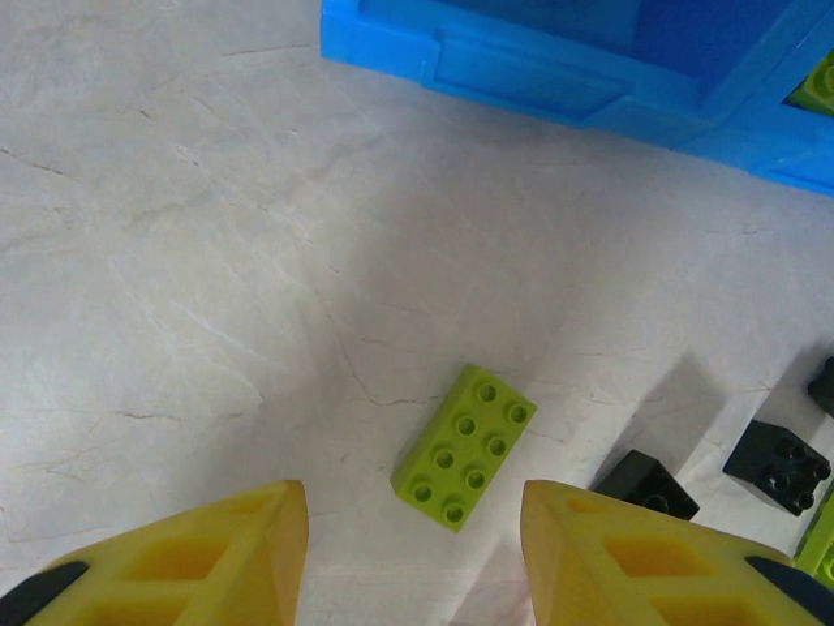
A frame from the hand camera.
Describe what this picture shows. A yellow two-fingered gripper is over a pale, marbled surface with a lime-green toy brick between its fingers, black and green bricks to the right, and a blue plastic container at the top.
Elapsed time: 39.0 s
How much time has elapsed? 39.0 seconds
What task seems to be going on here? Picking up toy bricks, perhaps to sort them
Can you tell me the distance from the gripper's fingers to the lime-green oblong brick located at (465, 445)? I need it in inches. 4.8 inches
